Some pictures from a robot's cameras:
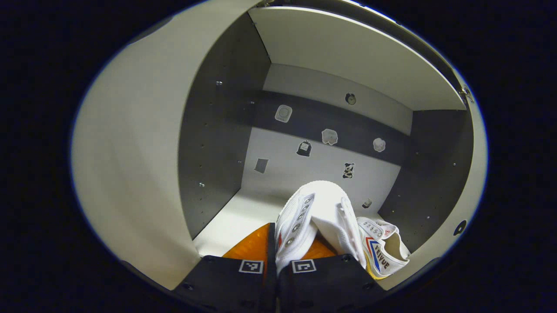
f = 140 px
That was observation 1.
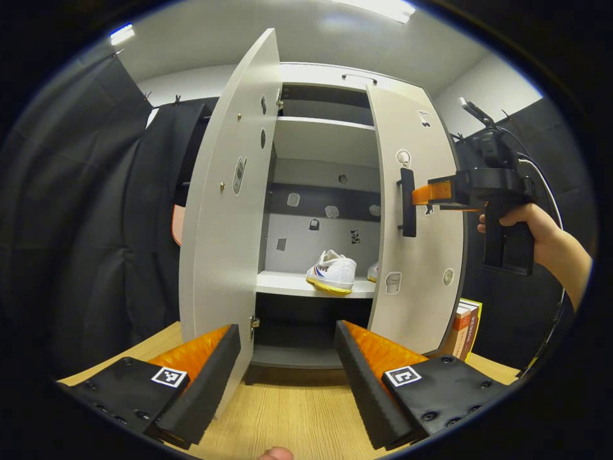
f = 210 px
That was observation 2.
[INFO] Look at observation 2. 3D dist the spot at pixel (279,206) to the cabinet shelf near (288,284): 13.0 inches
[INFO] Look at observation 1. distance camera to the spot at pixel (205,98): 4.6 inches
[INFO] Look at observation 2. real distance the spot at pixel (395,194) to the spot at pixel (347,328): 12.0 inches
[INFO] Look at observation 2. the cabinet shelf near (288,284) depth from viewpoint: 17.0 inches
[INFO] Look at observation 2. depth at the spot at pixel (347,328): 5.2 inches
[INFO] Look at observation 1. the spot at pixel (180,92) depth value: 2.9 inches
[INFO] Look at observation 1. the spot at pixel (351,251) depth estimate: 2.6 inches
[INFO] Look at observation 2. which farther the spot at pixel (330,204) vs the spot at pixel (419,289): The spot at pixel (330,204)
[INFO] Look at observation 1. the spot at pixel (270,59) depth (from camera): 10.6 inches
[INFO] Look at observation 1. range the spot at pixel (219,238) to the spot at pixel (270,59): 18.5 inches
